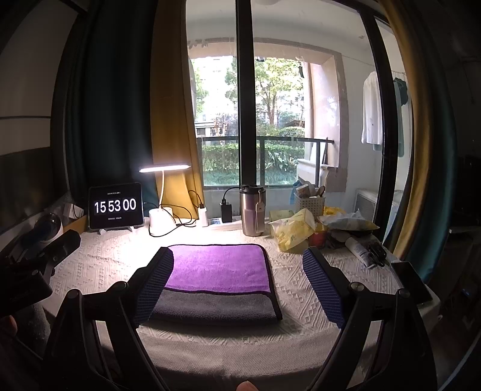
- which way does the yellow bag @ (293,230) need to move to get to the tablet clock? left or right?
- Left
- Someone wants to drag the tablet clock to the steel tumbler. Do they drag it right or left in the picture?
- Right
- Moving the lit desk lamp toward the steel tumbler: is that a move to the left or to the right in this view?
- Right
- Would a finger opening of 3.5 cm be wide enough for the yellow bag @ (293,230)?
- Nope
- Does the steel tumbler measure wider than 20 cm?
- Nope
